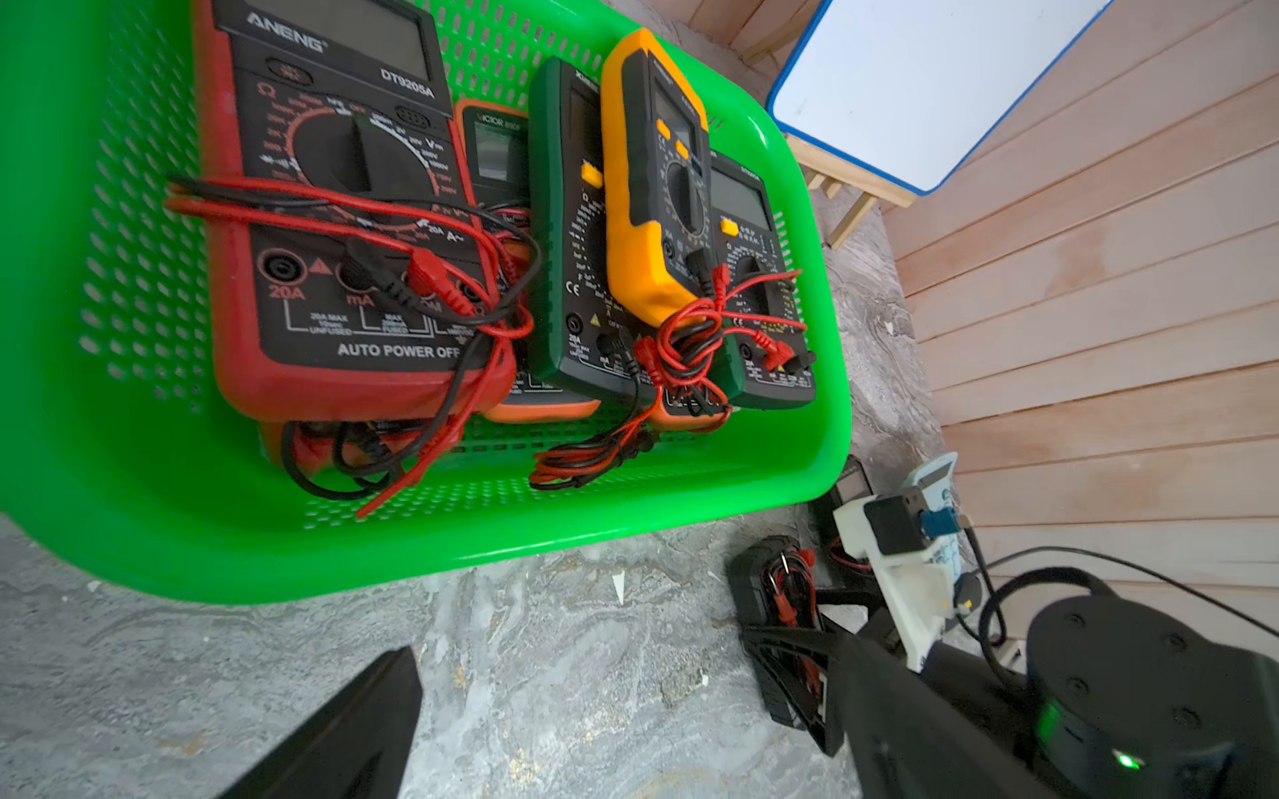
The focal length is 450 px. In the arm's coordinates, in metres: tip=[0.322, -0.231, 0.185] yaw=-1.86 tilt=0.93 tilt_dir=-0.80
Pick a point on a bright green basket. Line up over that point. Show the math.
Bright green basket: at (415, 553)
Spot straight below the gripper: (445, 601)
Gap right in the image ~ -0.033 m
Gap up in the image ~ 0.022 m
Image right, in the arm's axes = (cos(yaw), sin(yaw)) = (cos(-1.86), sin(-1.86)) = (-0.285, -0.958)
Image up, in the arm's axes = (-sin(yaw), cos(yaw)) = (0.958, -0.285)
Move = gap right * image right + gap up * image up = -0.033 * (-0.285, -0.958) + 0.022 * (0.958, -0.285) = (0.030, 0.025) m
Goal = tip + move = (0.322, -0.231) + (0.030, 0.025) = (0.352, -0.206) m
Distance to move = sqrt(0.030**2 + 0.025**2) = 0.039 m
Lined up before the move (within 0.02 m)? 0.039 >= 0.02, so no
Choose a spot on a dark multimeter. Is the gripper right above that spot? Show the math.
Dark multimeter: at (781, 588)
Spot straight below the gripper: (445, 601)
Gap right in the image ~ 0.227 m
Gap up in the image ~ 0.000 m
Image right, in the arm's axes = (cos(yaw), sin(yaw)) = (cos(-1.86), sin(-1.86)) = (-0.285, -0.958)
Image up, in the arm's axes = (-sin(yaw), cos(yaw)) = (0.958, -0.285)
Move = gap right * image right + gap up * image up = 0.227 * (-0.285, -0.958) + 0.000 * (0.958, -0.285) = (-0.065, -0.217) m
Goal = tip + move = (0.322, -0.231) + (-0.065, -0.217) = (0.257, -0.448) m
Distance to move = sqrt((-0.065)**2 + (-0.217)**2) = 0.227 m
Lined up (within 0.02 m)? 0.227 >= 0.02, so no
